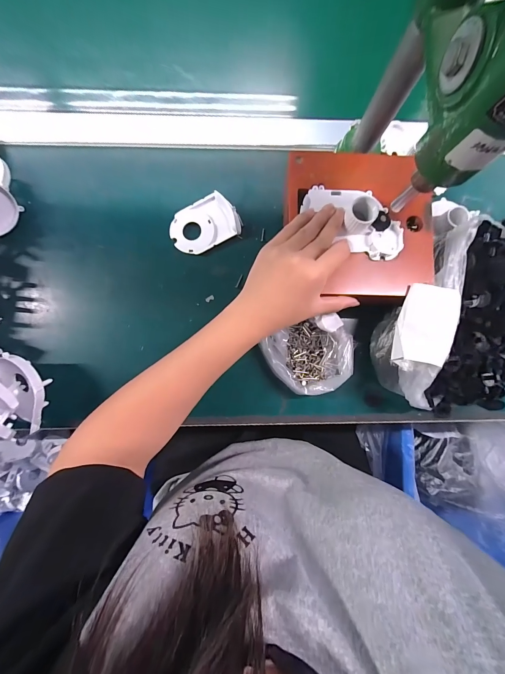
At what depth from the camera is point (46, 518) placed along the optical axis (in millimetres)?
213

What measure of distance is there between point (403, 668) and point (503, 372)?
323mm

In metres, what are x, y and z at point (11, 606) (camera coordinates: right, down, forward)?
(-0.142, 0.159, 0.171)

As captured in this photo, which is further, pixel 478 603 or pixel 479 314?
pixel 479 314

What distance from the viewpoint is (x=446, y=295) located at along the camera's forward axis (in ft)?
0.95

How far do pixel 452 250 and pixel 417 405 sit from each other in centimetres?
16.7

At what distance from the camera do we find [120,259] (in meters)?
0.36

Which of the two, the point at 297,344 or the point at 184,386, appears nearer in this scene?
the point at 184,386

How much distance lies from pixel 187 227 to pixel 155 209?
1.84 inches

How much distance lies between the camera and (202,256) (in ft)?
1.18

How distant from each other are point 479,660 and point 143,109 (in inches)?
22.28

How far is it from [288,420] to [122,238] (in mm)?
306

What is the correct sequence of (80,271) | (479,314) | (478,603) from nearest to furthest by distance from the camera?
(478,603)
(479,314)
(80,271)

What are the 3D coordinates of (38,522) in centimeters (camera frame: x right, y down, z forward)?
(-15.6, 13.5, 21.2)

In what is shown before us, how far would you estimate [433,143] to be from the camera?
0.18 meters

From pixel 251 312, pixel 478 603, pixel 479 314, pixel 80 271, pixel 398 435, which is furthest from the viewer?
pixel 398 435

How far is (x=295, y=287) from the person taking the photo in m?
0.26

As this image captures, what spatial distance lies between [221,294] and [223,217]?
0.09 m

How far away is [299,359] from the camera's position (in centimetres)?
34.8

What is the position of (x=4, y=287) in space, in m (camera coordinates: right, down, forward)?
(-0.299, -0.059, 0.349)

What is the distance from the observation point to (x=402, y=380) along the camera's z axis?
0.30m

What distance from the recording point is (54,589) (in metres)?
0.18
